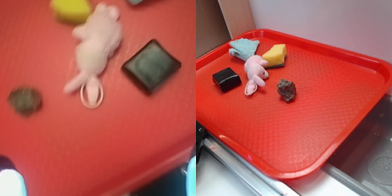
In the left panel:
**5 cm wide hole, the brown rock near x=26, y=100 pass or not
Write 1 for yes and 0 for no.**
1

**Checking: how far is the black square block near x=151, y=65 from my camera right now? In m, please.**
Somewhere near 0.237 m.

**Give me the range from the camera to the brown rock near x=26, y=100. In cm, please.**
Maybe 24.3 cm.

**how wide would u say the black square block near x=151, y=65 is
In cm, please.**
My estimate is 4.6 cm.

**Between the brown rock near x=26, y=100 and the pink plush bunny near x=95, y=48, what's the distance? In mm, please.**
Just about 92 mm.

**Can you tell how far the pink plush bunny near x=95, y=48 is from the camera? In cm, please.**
It's 23.8 cm away.

